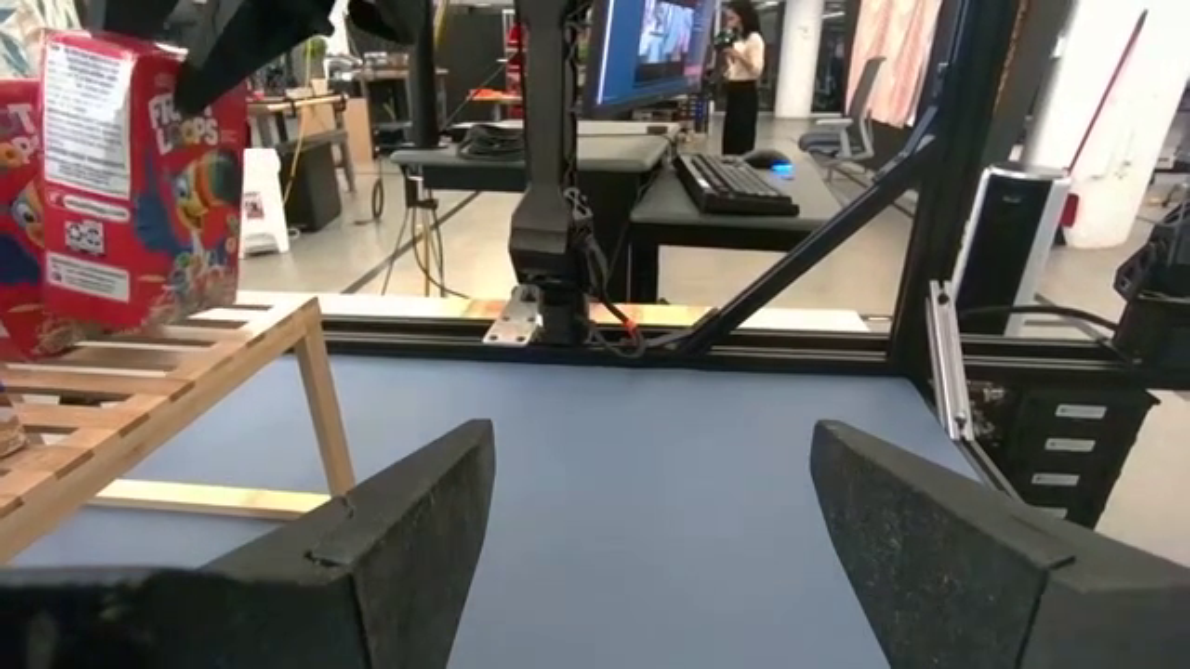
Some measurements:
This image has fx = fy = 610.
How long is the small red cardboard cereal box @ x=142, y=164 please? Measure in centimeters. A rough figure will do. Answer in a sentence.
Answer:
The estimate for the length of the small red cardboard cereal box @ x=142, y=164 is 12 cm.
What distance is the small red cardboard cereal box @ x=142, y=164 from the camera at? Measure in centimeters. A rough figure will do. Answer in a sentence.
Answer:
The camera is separated from the small red cardboard cereal box @ x=142, y=164 by 25 cm.
